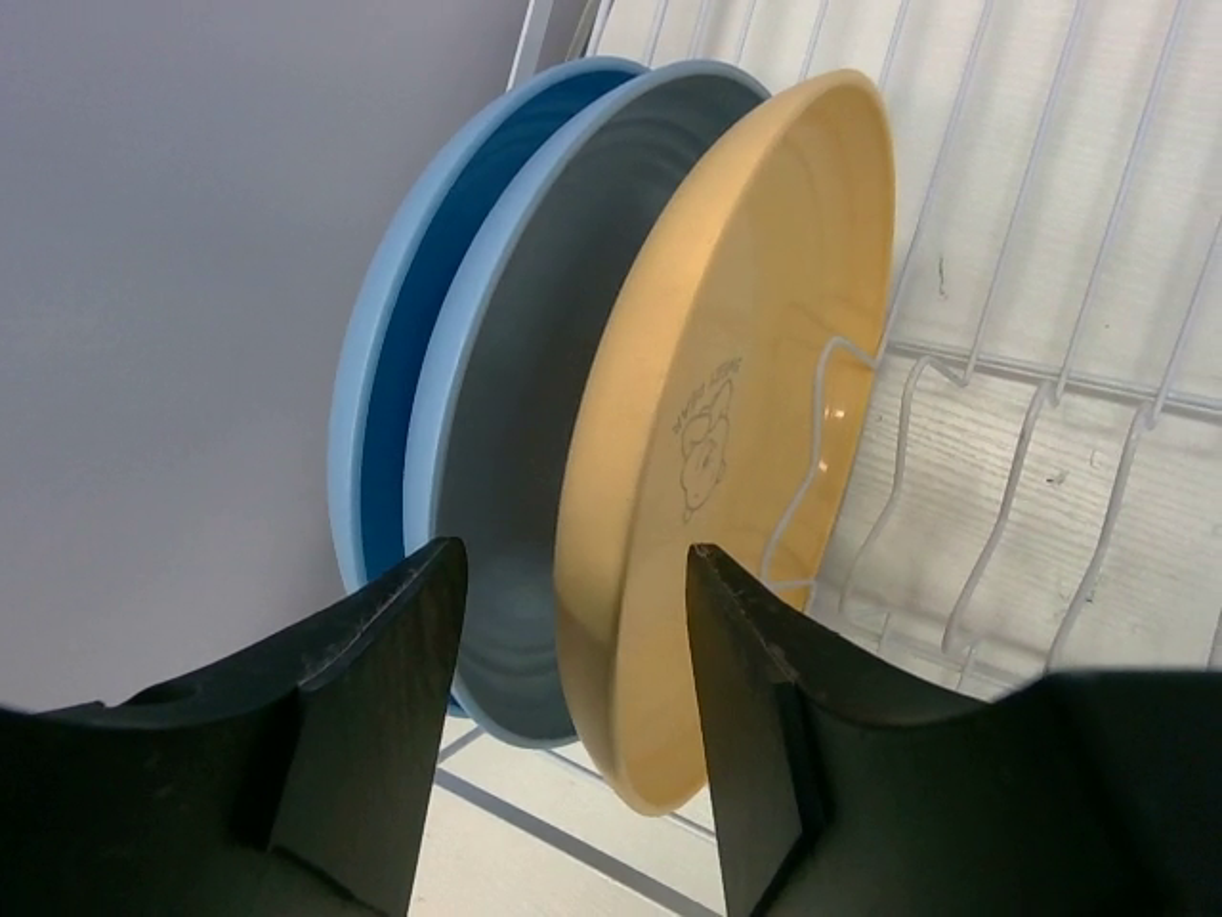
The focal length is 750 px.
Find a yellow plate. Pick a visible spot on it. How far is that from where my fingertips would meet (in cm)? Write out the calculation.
Where the fingertips would meet: pixel (575, 555), depth ≈ 14.9 cm
Yellow plate: pixel (791, 228), depth ≈ 20.6 cm
Forward = object depth - fingertip depth = 20.6 - 14.9 = 5.7 cm
Right of the fingertips ≈ 5.8 cm
Down from the fingertips ≈ -8.4 cm
Total distance = √(forward² + right² + down²) = √(5.7² + 5.8² + (-8.4)²) = 11.7 cm
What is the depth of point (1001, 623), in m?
0.279
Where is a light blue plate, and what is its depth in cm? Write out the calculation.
Location: (684, 100)
Opposite edges: (454, 695), (640, 77)
Size in the image = √((640 - 454)² + (695 - 77)²) = 645 px
Real size ≈ 14.3 cm
Distance from the camera = focal length · real size / size in the image = 750 · 14.3 / 645 = 16.6 cm
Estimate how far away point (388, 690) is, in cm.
10.0
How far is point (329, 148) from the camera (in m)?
0.309
